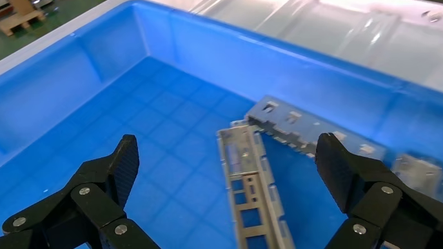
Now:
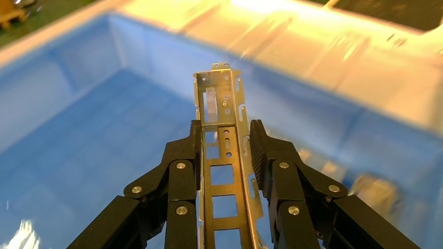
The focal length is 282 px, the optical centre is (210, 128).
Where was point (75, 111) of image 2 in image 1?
[104, 100]
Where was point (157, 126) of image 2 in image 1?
[185, 112]
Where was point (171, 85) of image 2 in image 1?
[197, 71]
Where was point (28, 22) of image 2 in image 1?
[47, 22]
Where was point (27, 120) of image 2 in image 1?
[58, 109]
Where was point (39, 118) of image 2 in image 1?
[69, 107]
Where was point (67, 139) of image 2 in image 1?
[97, 127]
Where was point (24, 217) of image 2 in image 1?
hidden
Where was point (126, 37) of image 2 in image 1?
[150, 24]
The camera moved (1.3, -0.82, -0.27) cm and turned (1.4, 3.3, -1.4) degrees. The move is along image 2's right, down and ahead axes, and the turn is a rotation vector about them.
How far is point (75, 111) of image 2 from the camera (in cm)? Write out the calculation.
Match in image 1: (104, 100)
Lens distortion: small
With the camera's turn undone = (104, 100) rotated by (-1.4, -3.3, 1.4) degrees = (86, 104)
Shift in x = 86 - 75 = 11 px
Pixels from centre = 86 - 210 = -124 px
Depth = (focal length * move right - pixels from centre * move ahead) / shift = (282 * 1.3 - (-124) * (-0.27)) / 11 = (366.6 - 33.48) / 11 = 333.12 / 11 = 30.3 cm
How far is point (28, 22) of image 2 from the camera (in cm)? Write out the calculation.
Match in image 1: (47, 22)
Lens distortion: small
With the camera's turn undone = (47, 22) rotated by (-1.4, -3.3, 1.4) degrees = (29, 22)
Shift in x = 29 - 28 = 1 px, too small to triangulate
Depth: about 262.2 cm
